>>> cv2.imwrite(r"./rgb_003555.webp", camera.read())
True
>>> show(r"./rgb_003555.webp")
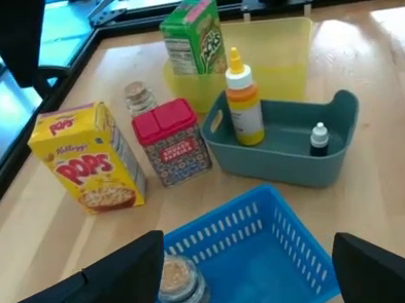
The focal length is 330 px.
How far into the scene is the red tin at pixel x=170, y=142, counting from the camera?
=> Approximately 35.3 cm.
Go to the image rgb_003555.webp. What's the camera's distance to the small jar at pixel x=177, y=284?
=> Approximately 25.9 cm.
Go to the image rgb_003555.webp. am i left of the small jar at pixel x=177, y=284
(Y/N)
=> N.
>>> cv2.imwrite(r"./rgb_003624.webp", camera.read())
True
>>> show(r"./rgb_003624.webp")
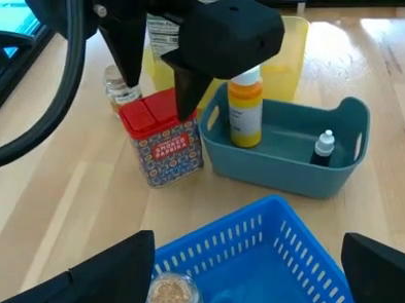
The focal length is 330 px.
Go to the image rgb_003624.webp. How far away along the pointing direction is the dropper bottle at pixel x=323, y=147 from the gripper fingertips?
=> Approximately 22.2 cm.
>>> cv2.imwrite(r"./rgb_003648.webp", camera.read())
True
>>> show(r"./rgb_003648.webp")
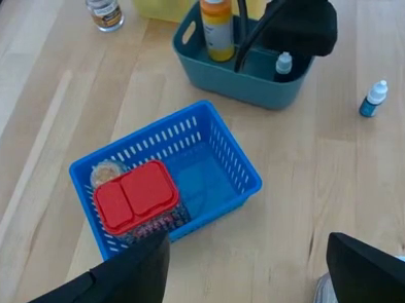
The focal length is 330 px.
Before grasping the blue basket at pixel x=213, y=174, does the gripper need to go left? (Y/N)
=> Y.
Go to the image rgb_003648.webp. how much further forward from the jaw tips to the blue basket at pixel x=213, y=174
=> Approximately 25.0 cm.
